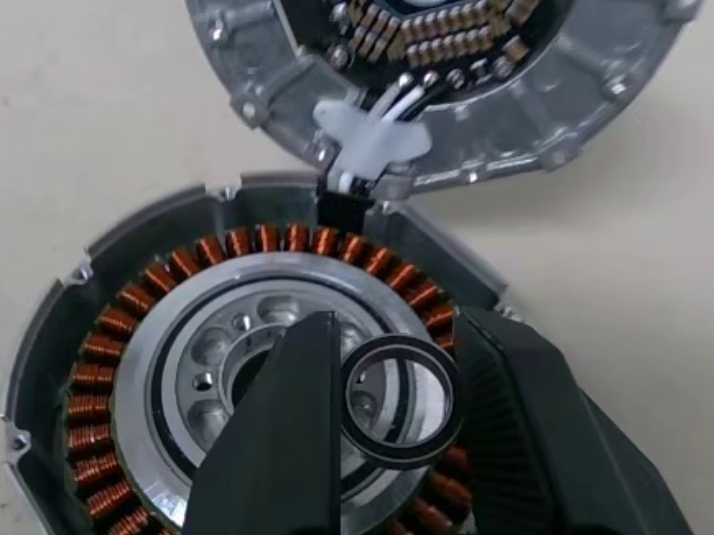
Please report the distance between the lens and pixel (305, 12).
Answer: about 12.8 cm
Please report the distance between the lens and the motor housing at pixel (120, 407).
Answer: about 11.4 cm
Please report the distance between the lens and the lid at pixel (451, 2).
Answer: about 12.6 cm
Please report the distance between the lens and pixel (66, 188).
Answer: about 17.2 cm
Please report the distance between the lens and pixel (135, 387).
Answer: about 11.7 cm
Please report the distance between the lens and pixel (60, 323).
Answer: about 11.9 cm
